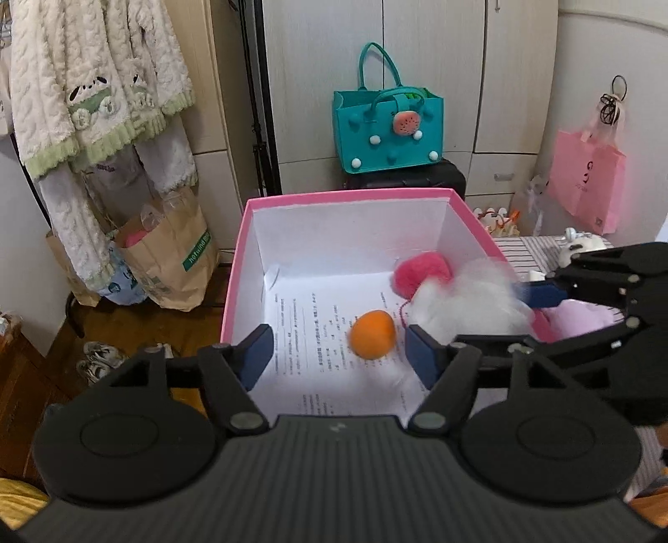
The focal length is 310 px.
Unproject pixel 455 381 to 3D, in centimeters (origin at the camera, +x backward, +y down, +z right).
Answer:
(-8.0, 3.6, 3.4)

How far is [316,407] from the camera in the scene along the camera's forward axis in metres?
0.239

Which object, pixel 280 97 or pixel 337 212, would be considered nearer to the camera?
pixel 337 212

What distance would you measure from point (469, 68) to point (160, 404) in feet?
3.636

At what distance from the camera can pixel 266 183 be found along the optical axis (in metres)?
1.062

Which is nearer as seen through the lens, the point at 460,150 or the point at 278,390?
the point at 278,390

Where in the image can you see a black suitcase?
[418,180]

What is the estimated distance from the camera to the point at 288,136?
0.910 meters

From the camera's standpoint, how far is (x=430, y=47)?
2.521 feet

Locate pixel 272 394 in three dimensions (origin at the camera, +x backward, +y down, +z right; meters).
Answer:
(-0.247, 0.119, -0.055)

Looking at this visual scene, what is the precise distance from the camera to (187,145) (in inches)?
37.05

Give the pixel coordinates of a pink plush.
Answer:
[422,272]

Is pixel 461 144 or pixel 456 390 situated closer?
pixel 456 390

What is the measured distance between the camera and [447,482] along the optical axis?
0.132 ft

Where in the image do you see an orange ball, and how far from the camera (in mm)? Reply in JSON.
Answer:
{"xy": [373, 334], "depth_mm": 263}

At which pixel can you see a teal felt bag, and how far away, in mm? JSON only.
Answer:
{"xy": [388, 130], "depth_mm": 760}

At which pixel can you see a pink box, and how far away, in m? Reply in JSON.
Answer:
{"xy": [238, 259], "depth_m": 0.226}

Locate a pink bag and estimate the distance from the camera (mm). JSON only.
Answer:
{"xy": [585, 184], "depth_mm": 751}

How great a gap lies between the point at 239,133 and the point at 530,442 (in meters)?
1.189

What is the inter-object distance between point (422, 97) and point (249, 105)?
694mm

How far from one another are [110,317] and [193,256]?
626 millimetres

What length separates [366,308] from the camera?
32.1 centimetres

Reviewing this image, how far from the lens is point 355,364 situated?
272mm
